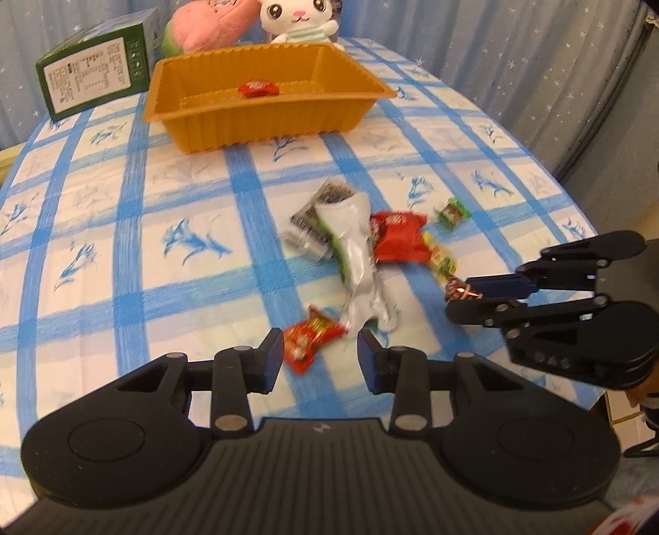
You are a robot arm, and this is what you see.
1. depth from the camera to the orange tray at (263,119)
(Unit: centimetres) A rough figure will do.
about 30cm
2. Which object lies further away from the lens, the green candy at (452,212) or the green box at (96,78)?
the green box
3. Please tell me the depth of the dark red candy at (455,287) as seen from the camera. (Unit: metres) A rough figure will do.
about 0.21m
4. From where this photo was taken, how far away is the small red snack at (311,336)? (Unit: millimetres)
about 197mm
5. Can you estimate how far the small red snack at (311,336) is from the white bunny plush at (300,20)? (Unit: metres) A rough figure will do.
about 0.48m
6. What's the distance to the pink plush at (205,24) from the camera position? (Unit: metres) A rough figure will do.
about 0.38m
